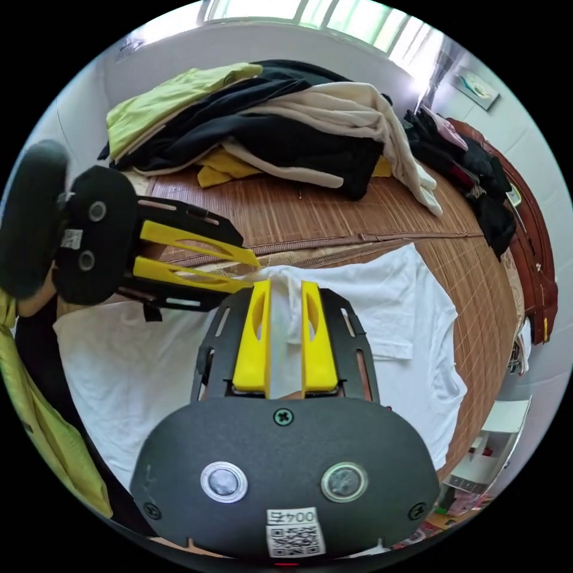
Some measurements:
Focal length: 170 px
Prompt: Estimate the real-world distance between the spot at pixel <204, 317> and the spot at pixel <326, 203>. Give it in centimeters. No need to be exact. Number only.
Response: 26

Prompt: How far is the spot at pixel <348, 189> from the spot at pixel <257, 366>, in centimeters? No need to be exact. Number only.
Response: 31

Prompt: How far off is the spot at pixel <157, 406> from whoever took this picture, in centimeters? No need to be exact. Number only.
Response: 13

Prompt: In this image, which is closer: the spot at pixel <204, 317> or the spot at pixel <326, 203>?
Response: spot at pixel <204, 317>

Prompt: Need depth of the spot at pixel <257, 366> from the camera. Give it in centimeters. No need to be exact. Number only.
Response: 7

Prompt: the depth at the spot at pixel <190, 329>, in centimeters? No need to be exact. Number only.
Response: 16

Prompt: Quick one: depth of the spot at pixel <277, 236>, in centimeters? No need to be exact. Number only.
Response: 22

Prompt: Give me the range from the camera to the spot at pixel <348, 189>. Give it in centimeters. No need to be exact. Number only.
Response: 25

